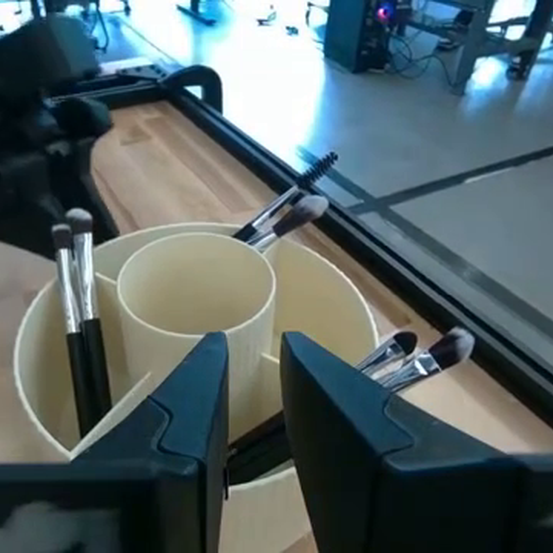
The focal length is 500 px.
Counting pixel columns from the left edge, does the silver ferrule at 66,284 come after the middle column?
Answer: No
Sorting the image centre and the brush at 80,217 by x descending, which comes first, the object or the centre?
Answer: The centre
